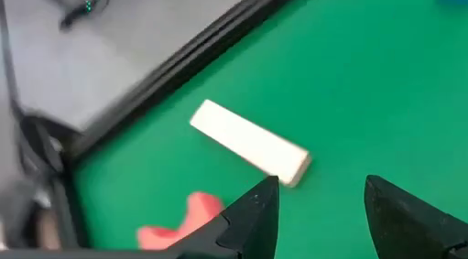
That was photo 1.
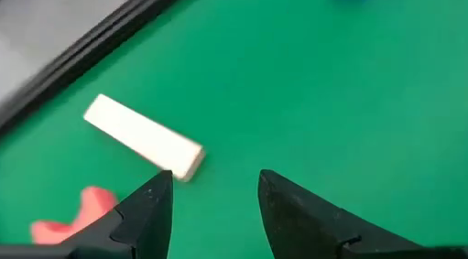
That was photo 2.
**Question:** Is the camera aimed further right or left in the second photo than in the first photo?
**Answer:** Right

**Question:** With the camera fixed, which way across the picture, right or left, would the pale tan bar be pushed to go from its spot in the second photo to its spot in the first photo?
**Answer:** Right

